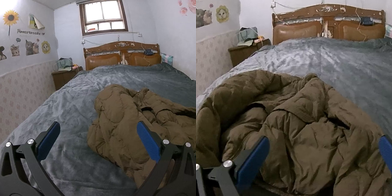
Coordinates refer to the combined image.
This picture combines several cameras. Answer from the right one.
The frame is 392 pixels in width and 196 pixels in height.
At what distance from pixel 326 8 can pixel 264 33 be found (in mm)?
1101

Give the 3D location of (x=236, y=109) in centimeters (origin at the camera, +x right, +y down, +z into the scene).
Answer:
(-16.1, 3.0, 34.8)

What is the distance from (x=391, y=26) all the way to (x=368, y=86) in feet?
4.511

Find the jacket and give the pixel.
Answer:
[290,132]

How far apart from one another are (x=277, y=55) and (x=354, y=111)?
1.166 meters

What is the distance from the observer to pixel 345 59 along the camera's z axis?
3.275 ft

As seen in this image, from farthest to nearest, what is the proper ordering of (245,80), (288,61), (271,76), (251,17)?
(251,17), (288,61), (271,76), (245,80)

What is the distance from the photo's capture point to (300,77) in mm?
811

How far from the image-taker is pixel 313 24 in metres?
1.761

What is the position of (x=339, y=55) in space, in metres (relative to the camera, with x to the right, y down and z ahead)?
(0.394, -0.389, 1.114)

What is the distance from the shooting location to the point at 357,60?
95.6 centimetres

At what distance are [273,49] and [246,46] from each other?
537 millimetres

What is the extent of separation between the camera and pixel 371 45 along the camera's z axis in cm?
131.9

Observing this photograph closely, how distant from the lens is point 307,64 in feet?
3.241

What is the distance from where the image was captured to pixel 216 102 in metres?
0.296

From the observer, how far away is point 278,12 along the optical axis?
187.0cm

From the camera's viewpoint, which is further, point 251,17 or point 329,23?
point 251,17

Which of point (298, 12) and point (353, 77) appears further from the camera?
point (298, 12)
